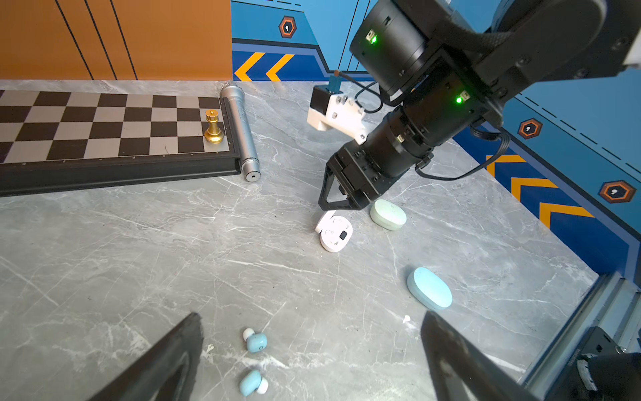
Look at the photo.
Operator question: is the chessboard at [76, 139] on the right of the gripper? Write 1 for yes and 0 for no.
0

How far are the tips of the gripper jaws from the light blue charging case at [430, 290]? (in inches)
Distance from the fingertips to the light blue charging case at [430, 290]: 11.3 inches.

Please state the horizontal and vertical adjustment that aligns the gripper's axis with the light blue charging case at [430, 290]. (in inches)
The sideways and vertical offset from the gripper's axis to the light blue charging case at [430, 290] is 6.7 inches right and 6.5 inches down.

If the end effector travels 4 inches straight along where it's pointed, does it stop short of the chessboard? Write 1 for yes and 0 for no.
1

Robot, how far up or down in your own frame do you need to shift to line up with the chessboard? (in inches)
Viewed through the wrist-mounted camera, the chessboard is displaced vertically from the gripper's boresight by 0.6 inches up.

